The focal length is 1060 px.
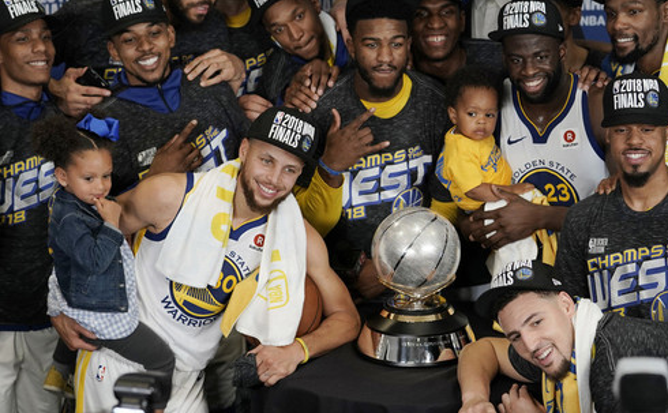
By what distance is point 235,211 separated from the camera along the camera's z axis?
146 inches

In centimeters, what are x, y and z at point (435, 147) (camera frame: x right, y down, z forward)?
(41, -23, 421)

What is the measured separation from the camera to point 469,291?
13.9ft

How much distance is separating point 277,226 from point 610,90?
126 cm

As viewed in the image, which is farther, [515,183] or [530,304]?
[515,183]

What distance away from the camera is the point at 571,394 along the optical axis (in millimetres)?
3040

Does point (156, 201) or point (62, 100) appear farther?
point (62, 100)

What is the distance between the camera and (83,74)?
4.27 metres

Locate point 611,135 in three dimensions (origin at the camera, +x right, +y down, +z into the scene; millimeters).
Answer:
(971, -248, 3679)

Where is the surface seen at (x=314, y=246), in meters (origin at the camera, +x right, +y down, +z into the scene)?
(-0.07, 0.14, 3.72)

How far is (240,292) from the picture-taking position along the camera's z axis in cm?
363

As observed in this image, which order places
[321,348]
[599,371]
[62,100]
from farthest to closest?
[62,100] > [321,348] > [599,371]

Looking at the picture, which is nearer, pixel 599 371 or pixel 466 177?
pixel 599 371

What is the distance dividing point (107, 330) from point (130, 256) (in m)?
0.26

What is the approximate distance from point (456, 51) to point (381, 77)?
24.6 inches

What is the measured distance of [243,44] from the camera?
15.5 ft

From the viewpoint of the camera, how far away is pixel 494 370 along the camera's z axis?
3.33 m

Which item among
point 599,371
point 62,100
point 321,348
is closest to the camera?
point 599,371

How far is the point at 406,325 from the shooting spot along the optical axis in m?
3.46

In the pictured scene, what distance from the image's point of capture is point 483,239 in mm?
3959

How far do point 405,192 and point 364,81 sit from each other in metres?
0.49

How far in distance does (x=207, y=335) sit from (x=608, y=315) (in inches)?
57.8

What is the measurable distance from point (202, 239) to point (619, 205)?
1.44 meters
